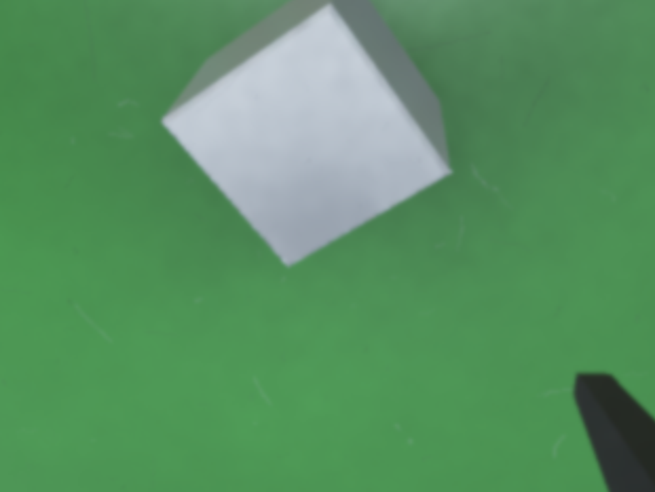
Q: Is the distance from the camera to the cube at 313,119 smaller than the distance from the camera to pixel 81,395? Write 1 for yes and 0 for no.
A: 1
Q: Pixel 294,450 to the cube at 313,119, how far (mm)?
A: It comes to 129 millimeters.
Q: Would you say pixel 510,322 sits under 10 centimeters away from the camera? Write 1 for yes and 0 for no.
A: 0
